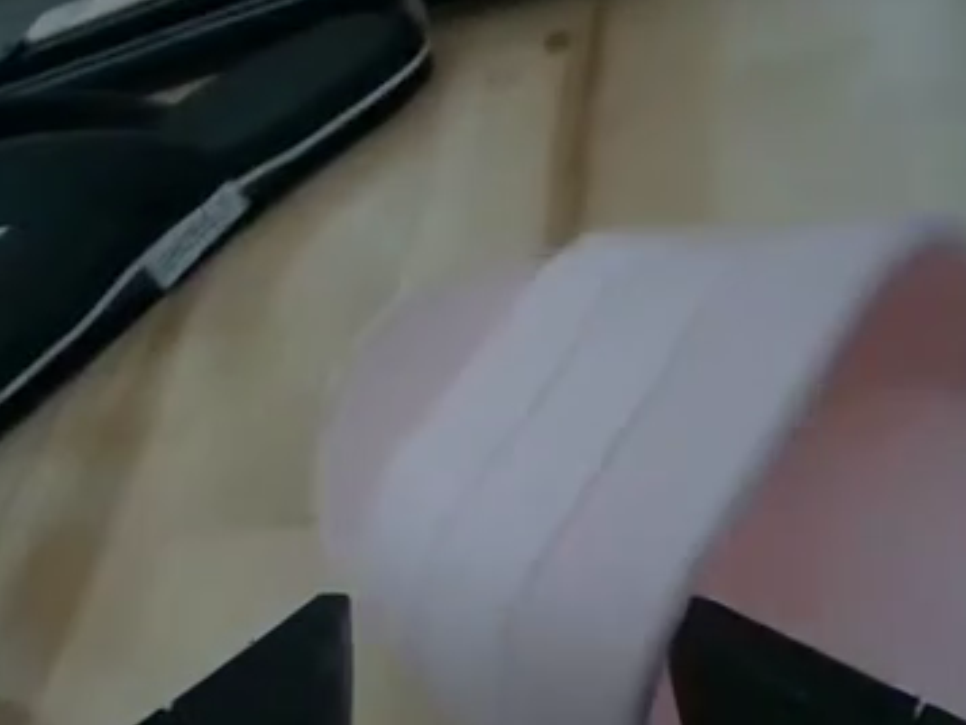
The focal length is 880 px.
Teleop check — nudging the hand 10 cm forward, would it still be short of the thin black flip-flop at (112, 182)? Yes or no?
Yes
The thin black flip-flop at (112, 182), left of the hand or right of it? Reply in plain English.
Left, judging by the image.
how far in front of the tool tip is the pink slide, along the approach
I need it in cm. Reply in plain English.
Approx. 1.5 cm.
Does the ray from the fingers go within 2 cm of the pink slide? Yes or no?
No
